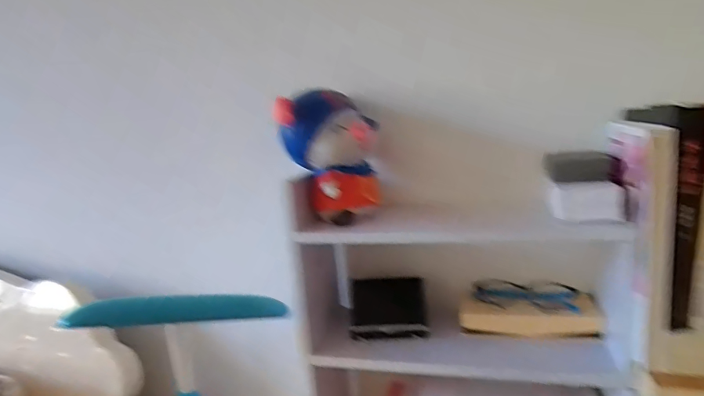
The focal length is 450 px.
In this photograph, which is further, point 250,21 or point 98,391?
point 98,391

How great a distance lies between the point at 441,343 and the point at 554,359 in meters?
0.14

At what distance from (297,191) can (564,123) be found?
640 mm

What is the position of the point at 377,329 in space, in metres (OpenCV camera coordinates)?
(0.034, 0.177, 0.611)

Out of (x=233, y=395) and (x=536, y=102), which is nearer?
(x=233, y=395)

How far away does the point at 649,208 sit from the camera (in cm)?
42.6

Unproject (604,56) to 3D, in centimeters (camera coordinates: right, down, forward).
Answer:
(49.3, -27.6, 88.7)

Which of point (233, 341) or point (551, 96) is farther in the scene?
point (551, 96)

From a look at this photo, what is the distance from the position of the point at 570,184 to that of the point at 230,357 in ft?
2.00

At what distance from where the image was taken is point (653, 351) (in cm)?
44.3

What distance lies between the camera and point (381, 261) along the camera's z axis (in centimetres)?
68.0

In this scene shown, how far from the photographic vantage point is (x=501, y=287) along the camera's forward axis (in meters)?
0.62

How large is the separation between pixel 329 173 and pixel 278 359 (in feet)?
1.42

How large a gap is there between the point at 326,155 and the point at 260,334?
405 millimetres

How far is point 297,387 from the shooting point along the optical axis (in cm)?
85.0

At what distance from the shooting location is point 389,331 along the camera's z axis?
23.99 inches

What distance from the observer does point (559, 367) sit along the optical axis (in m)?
0.55

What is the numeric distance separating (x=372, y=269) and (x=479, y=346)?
18.8 centimetres

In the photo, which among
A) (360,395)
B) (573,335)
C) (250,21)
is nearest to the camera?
(573,335)

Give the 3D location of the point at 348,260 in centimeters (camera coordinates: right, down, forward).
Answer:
(-0.5, 9.4, 68.7)

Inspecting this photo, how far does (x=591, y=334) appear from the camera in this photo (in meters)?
0.55

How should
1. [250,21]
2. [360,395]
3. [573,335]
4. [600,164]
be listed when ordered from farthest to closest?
[360,395] → [250,21] → [573,335] → [600,164]

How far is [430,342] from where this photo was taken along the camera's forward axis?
593 millimetres
